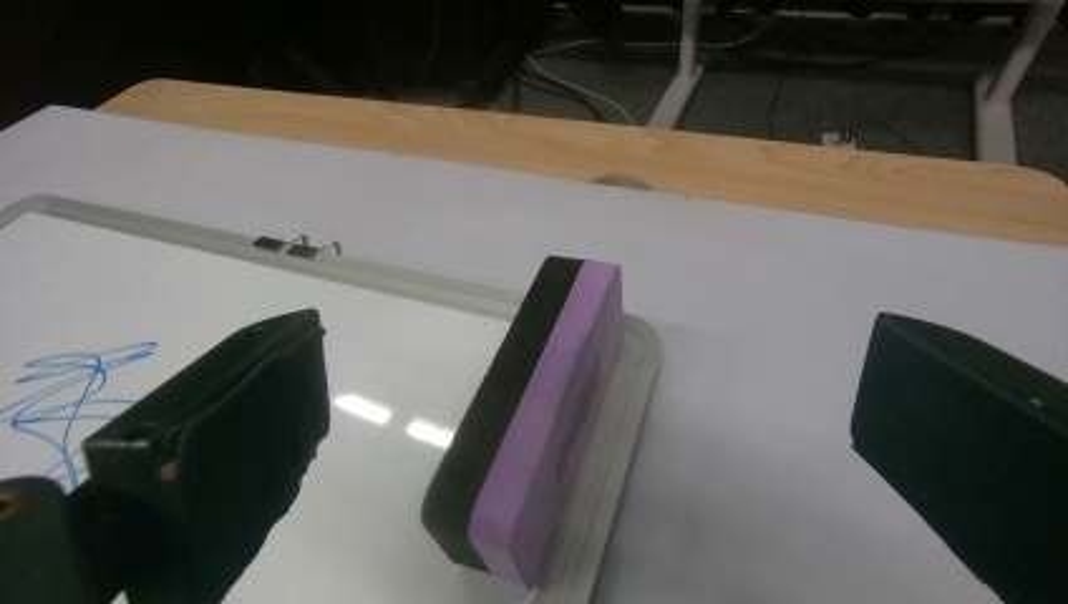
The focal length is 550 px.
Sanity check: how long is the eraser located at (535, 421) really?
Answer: 11.0 cm.
